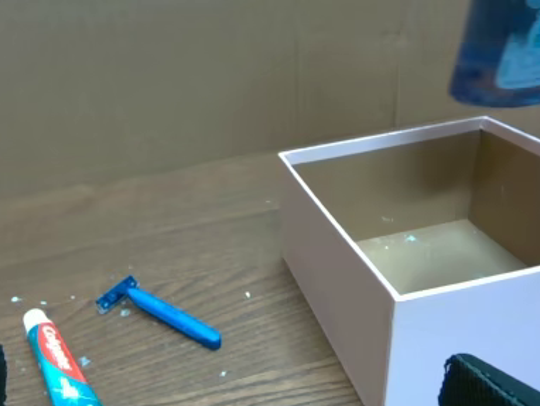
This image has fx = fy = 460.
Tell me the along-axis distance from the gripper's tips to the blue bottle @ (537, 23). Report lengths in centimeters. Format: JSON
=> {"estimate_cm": 20}
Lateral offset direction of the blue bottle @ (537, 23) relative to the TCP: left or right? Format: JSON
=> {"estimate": "right"}
